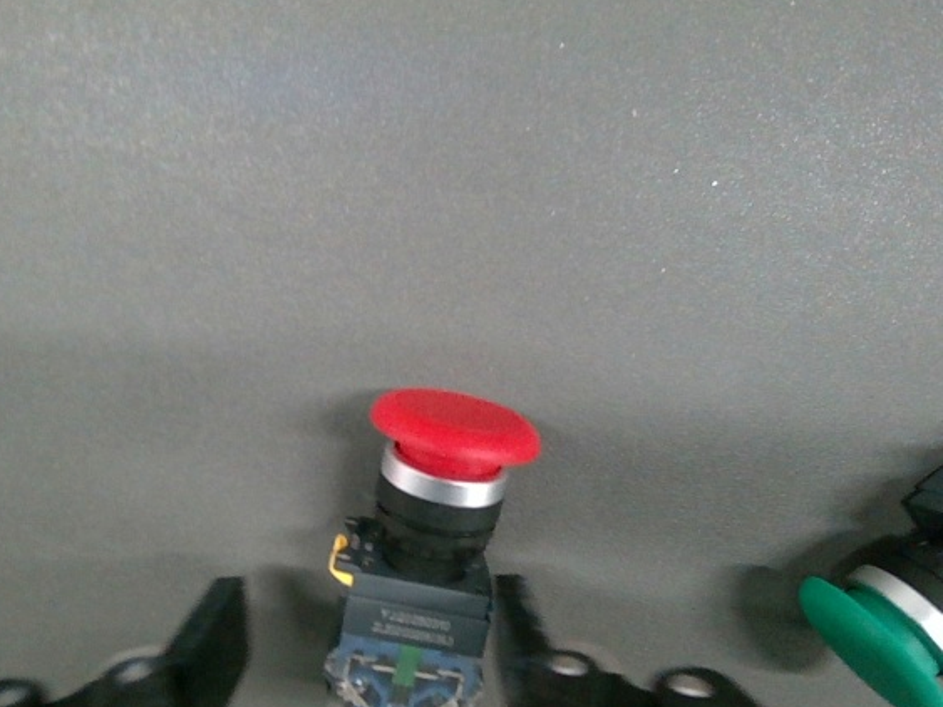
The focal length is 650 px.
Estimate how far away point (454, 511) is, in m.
0.138
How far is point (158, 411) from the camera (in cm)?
16.5
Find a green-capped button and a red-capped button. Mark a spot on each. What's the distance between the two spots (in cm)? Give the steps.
Green-capped button: at (870, 634), depth ≈ 14.9 cm
Red-capped button: at (458, 436), depth ≈ 13.3 cm
Gap across the image ≈ 10.7 cm
Depth gap = 14.9 − 13.3 = 1.6 cm
Straight-line distance = √(gap across the image² + depth gap²) = √(10.7² + 1.6²) = 10.8 cm
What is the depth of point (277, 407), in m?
0.165
